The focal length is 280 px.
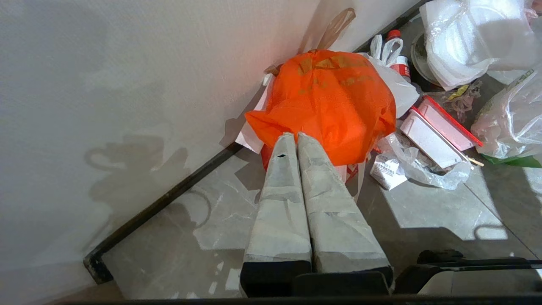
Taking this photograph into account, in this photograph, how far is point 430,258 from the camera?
1.912 feet

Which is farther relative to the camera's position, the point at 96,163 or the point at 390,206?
the point at 390,206

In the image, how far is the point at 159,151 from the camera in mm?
469

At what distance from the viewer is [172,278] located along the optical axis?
640mm

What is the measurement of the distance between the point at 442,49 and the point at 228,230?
68.1 centimetres

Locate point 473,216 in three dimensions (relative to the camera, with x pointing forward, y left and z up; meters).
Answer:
(0.668, -0.495, -0.144)

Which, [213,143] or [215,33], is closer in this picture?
[215,33]

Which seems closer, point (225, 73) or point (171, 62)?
point (171, 62)

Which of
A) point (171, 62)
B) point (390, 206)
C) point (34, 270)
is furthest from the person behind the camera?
point (390, 206)

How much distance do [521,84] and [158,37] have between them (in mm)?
674

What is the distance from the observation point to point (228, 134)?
2.017 feet

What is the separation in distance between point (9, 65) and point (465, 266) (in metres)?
0.578

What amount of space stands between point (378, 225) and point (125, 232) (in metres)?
0.610

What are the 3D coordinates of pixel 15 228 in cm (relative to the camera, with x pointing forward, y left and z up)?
(38.0, 35.8, -9.9)

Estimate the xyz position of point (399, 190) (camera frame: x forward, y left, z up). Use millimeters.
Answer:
(687, -320, -83)

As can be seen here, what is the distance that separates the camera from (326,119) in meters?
0.403

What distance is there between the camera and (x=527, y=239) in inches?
25.67

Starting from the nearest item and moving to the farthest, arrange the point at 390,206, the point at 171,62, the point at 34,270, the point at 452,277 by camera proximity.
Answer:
the point at 171,62
the point at 452,277
the point at 34,270
the point at 390,206

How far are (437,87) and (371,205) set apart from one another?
0.340m

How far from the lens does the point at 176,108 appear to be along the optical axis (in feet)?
1.318

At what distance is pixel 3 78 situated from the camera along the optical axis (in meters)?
0.214

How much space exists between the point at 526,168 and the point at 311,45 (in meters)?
0.644

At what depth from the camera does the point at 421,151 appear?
650 mm
